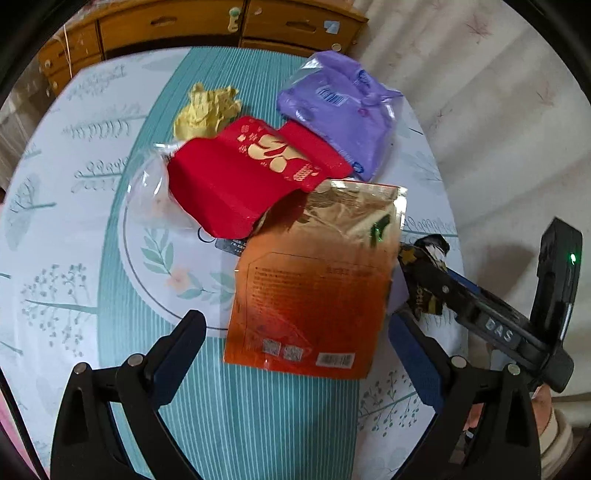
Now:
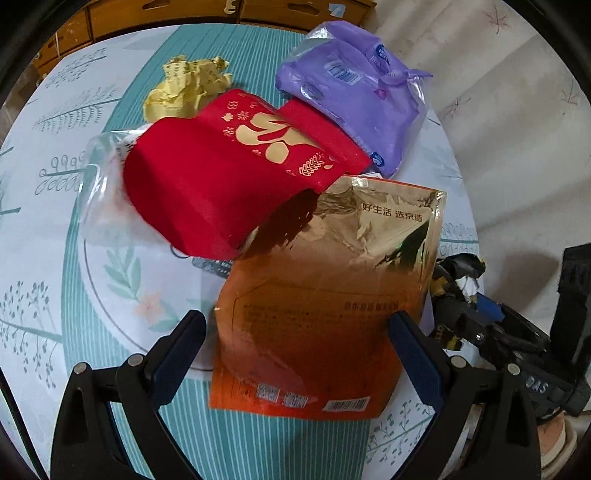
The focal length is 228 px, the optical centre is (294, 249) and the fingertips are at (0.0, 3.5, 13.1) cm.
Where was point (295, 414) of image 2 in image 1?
[294, 369]
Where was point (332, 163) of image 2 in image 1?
[318, 171]
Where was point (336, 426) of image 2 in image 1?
[329, 384]
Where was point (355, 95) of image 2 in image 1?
[341, 114]
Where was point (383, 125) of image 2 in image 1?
[365, 139]
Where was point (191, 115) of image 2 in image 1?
[213, 134]
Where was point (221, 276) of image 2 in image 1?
[237, 255]
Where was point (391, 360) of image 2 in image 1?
[370, 319]
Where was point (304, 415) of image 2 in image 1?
[301, 370]
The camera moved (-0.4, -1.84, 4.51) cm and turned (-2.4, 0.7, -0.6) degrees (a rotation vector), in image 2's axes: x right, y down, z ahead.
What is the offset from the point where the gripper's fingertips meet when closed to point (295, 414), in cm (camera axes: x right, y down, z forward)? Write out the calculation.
Same point in image 1: (294, 369)
Lens distortion: too large to triangulate
Depth ≈ 11.6 cm
Right of the camera ≈ 0.1 cm
Down from the camera ≈ 10.3 cm
Offset = (right, down, depth) - fingertips = (0.1, 10.3, 11.6) - (0.0, 3.5, 13.1) = (0.1, 6.8, -1.5) cm
Would closing now pinch that exact spot? no
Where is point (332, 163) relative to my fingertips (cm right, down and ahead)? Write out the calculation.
Same point in image 1: (318, 171)
Lens distortion: small
With the camera's turn undone = (318, 171) rotated by (2.4, -0.7, 0.6) degrees = (316, 161)
Parallax in x = 316 - 332 = -16 px
Pixels from centre = 316 - 294 = 22 px
Depth = (focal length · move right - pixels from centre · move ahead) / parallax = (228 · (-0.4) - 22 · 4.51) / (-16) = (-91.2 - 99.22) / (-16) = -190.42 / (-16) = 11.9 cm
Right of the camera ≈ 2.1 cm
Down from the camera ≈ -4.8 cm
Offset = (right, down, depth) - fingertips = (2.1, -4.8, 11.9) - (0.0, 3.5, 13.1) = (2.1, -8.3, -1.2) cm
Would closing now pinch that exact spot? no
